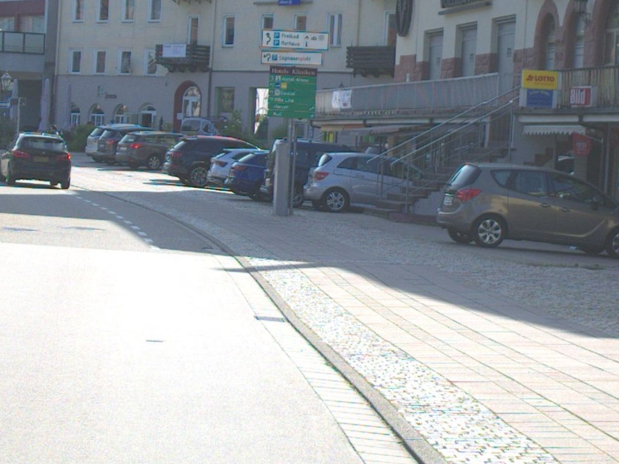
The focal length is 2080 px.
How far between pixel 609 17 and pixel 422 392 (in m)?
39.0

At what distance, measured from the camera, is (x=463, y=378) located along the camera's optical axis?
15314mm

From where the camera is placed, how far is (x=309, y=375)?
15354mm

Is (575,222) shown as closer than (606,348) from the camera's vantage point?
No

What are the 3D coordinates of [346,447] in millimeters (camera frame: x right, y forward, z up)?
(198, 11258, -1159)

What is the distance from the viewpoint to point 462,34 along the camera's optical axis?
6639cm

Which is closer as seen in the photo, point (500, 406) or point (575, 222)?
point (500, 406)

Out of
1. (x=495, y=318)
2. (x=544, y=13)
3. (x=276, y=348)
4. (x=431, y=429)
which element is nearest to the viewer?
(x=431, y=429)

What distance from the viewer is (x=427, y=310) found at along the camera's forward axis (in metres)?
22.8

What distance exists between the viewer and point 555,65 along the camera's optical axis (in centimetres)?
5663

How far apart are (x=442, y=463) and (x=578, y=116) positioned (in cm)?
3589

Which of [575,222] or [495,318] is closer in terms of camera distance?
[495,318]

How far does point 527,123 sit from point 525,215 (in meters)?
13.1

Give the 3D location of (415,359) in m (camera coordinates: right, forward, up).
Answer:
(0.87, 17.09, -1.04)

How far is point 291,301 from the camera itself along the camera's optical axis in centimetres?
2353

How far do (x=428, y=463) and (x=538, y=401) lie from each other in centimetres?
314

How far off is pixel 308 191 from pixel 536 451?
123 ft

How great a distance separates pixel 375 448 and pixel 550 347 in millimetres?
7360

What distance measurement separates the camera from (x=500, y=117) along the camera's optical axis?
52.1 m

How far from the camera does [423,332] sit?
785 inches

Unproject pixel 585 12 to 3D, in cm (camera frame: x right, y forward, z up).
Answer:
(718, 5421, 568)

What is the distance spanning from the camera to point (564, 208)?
38.9 m

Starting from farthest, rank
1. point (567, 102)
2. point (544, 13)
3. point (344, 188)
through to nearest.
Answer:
point (544, 13) > point (344, 188) > point (567, 102)
